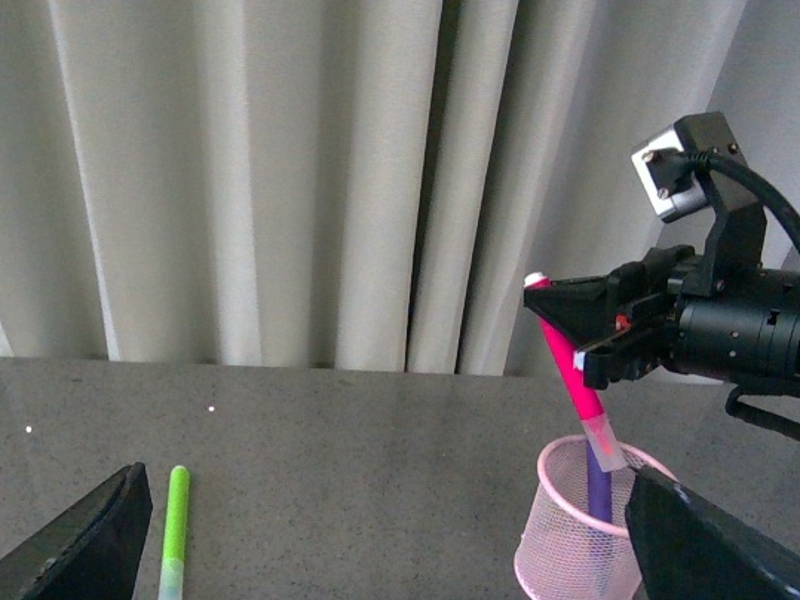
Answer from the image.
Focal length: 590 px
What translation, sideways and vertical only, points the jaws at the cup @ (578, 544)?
The move is 14.4cm to the right and 20.6cm down.
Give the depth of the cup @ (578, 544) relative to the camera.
Somewhere near 36.1cm.
